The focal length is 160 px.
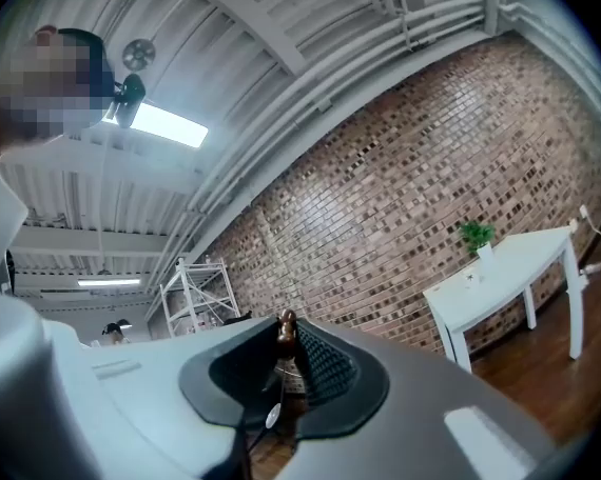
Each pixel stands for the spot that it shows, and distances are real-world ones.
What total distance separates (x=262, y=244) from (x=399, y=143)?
163.4 centimetres

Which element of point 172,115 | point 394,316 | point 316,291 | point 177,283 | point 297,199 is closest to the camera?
point 172,115

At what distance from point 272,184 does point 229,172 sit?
490 millimetres

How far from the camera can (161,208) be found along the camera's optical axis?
1.896 metres

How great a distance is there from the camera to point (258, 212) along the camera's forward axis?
1794mm

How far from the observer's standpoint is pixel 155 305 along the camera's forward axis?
3.110 m

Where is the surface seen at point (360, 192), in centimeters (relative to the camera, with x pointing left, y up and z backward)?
(-49.1, 39.3, -125.3)

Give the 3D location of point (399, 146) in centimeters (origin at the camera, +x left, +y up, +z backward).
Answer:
(-81.3, 75.9, -109.9)

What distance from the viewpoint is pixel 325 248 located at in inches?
54.23

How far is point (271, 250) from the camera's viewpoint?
1.668 metres

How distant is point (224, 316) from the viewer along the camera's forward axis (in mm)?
1977

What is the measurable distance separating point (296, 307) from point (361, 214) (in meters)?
1.034

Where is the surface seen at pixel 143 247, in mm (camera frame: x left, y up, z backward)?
(2626, -125, -1991)

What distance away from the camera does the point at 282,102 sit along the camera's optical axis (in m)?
1.104

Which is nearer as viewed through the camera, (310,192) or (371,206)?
(371,206)

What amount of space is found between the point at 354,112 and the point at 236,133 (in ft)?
4.227

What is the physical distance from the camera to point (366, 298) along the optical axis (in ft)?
3.855

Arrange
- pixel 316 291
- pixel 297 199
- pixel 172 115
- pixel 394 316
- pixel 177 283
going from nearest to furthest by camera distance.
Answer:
pixel 172 115 → pixel 394 316 → pixel 316 291 → pixel 297 199 → pixel 177 283

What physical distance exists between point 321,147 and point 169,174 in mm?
1676

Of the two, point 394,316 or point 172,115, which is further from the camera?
point 394,316

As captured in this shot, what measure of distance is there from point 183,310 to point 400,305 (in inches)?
82.29

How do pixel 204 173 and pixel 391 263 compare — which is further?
pixel 204 173

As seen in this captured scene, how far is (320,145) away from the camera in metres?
1.453
